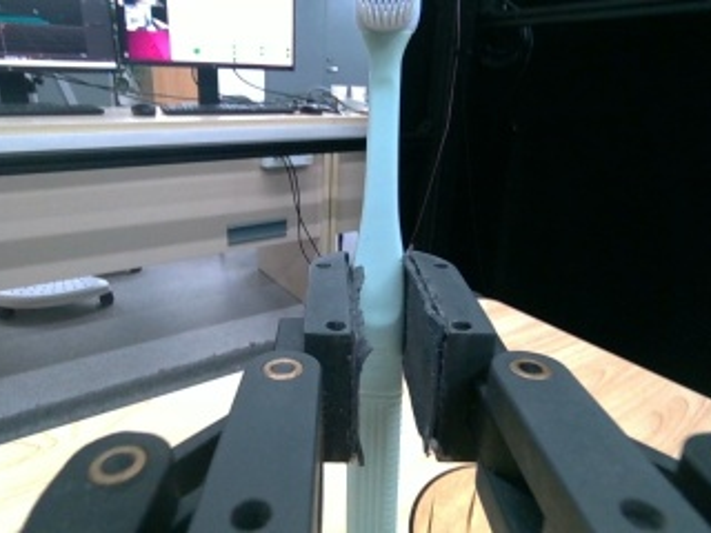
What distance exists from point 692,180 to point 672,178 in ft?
0.138

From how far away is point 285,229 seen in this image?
1.709 meters

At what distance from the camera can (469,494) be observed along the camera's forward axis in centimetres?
22.3

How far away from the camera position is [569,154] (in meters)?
1.357

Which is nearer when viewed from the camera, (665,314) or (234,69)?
(665,314)

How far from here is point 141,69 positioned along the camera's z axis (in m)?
1.687

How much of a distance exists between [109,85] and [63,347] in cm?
94.6

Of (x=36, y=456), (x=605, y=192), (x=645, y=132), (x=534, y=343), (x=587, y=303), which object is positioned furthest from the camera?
(x=587, y=303)

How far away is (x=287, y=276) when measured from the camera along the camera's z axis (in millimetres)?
2105

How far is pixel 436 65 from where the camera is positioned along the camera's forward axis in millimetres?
1422

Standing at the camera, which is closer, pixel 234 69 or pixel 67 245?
pixel 67 245

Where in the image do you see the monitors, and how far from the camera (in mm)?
[203, 29], 1678 mm

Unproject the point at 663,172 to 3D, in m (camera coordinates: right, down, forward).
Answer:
(0.719, -0.221, 1.164)

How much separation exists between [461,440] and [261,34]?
76.91 inches

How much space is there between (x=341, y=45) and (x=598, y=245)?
141.2 centimetres

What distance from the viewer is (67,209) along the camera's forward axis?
1.282 m

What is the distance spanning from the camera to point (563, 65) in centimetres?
132.7

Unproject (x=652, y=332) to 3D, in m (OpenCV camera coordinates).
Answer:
(0.743, 0.165, 1.246)
